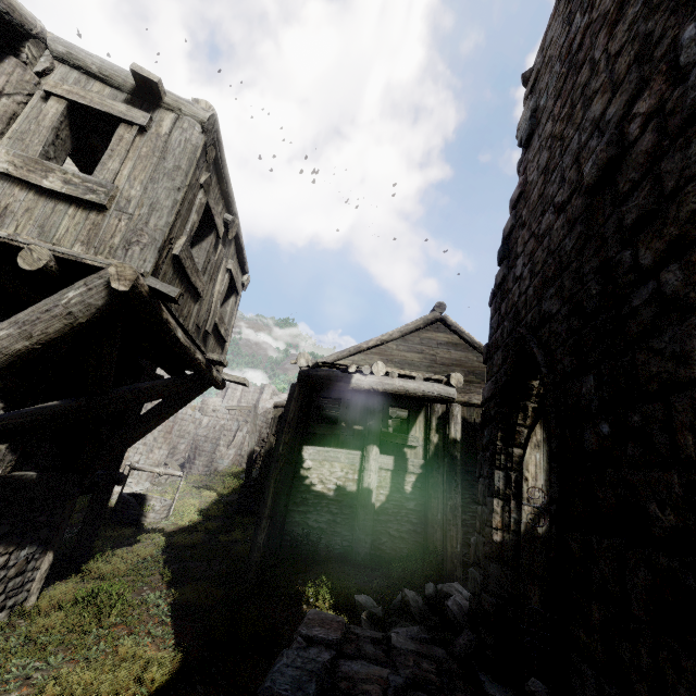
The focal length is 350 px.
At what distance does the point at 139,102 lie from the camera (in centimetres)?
475

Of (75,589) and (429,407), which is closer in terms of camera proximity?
(75,589)

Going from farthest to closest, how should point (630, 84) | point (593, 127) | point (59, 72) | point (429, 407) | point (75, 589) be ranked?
point (429, 407) > point (75, 589) > point (59, 72) > point (593, 127) > point (630, 84)

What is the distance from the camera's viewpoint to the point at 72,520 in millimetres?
13859

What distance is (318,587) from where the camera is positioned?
7621 mm

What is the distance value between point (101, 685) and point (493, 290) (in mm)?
8309

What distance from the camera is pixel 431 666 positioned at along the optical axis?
13.9 ft

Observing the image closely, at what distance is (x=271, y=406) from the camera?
34125 millimetres

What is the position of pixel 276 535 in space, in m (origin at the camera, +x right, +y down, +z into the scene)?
(-2.04, 5.38, 9.98)

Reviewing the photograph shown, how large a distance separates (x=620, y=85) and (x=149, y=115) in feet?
17.5

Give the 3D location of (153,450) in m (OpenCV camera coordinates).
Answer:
(-11.64, 6.16, 20.86)

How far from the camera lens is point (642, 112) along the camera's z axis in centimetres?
274

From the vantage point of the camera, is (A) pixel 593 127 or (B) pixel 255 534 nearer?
(A) pixel 593 127

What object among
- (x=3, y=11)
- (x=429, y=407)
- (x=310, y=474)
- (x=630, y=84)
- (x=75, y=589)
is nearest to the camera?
(x=630, y=84)

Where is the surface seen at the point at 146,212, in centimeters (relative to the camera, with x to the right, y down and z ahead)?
(-241, -162, 416)

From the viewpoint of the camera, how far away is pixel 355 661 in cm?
394

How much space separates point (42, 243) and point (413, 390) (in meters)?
8.34

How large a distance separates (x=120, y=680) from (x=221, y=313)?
5771 mm

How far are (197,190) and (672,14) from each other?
527cm

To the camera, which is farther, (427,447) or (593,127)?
(427,447)

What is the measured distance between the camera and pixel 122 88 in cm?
475

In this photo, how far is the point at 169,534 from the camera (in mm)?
11875

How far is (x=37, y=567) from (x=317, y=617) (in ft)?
18.9
